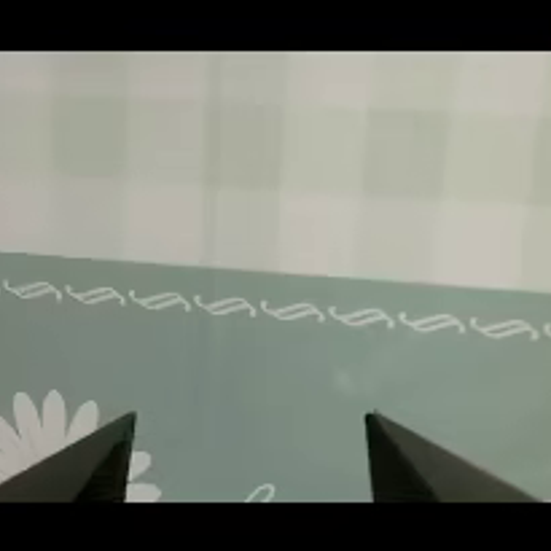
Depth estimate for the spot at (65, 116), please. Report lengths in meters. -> ~0.328 meters
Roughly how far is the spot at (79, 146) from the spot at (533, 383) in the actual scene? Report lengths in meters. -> ~0.265 meters
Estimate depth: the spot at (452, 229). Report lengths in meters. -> ~0.315 meters
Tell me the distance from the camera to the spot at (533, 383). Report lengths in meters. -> ~0.315 meters
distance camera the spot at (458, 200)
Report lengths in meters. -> ~0.314 meters
